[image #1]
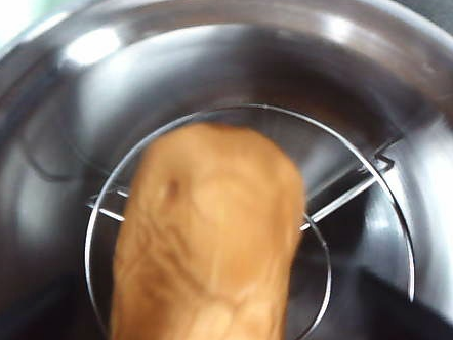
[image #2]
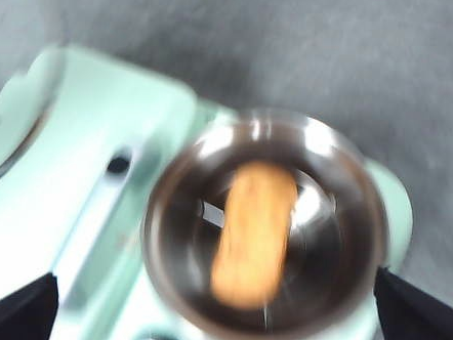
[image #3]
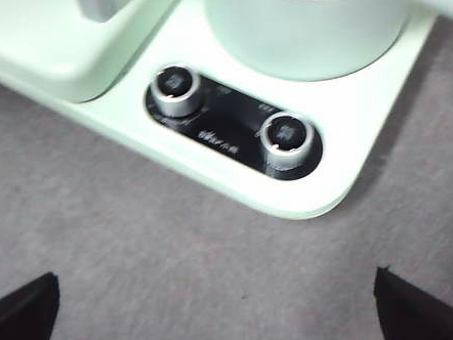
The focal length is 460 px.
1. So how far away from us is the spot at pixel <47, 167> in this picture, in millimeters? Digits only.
377
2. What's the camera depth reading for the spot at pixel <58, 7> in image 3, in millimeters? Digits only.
330
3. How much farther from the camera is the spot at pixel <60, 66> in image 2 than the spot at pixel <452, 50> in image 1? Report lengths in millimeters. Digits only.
299
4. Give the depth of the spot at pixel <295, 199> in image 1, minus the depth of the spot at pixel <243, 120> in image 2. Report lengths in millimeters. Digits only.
-187
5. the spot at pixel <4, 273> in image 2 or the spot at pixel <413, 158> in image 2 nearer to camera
spot at pixel <4, 273> in image 2
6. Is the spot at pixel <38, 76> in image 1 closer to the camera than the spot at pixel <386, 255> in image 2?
yes
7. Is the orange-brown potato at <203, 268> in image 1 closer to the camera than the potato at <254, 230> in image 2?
yes
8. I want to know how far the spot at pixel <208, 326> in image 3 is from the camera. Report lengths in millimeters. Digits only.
318
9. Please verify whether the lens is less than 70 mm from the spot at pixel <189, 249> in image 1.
no
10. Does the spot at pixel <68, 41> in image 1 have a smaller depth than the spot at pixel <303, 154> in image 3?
yes
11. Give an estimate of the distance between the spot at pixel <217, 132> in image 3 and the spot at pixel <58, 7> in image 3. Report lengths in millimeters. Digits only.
146
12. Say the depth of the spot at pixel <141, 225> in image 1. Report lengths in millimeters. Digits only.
111
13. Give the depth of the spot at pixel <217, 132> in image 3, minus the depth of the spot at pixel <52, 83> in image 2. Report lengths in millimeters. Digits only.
-76
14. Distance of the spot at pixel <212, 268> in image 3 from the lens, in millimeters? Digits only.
334
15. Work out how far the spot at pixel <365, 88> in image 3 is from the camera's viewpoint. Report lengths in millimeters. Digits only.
327
